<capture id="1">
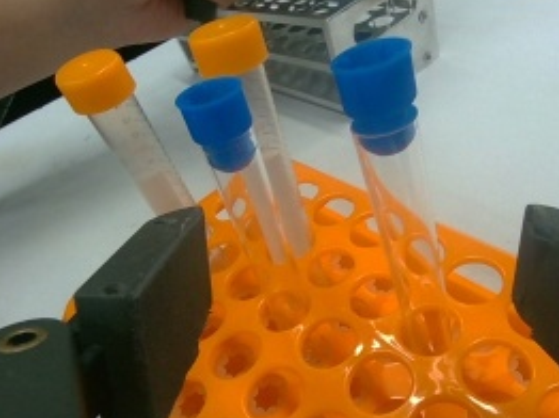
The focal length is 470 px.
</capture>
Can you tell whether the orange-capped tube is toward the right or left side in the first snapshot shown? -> left
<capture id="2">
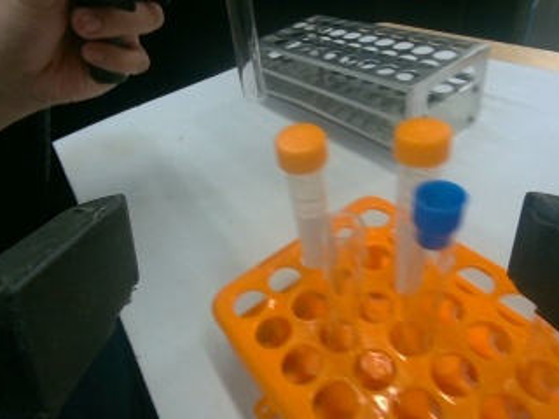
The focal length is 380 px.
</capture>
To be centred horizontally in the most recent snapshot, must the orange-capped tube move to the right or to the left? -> left
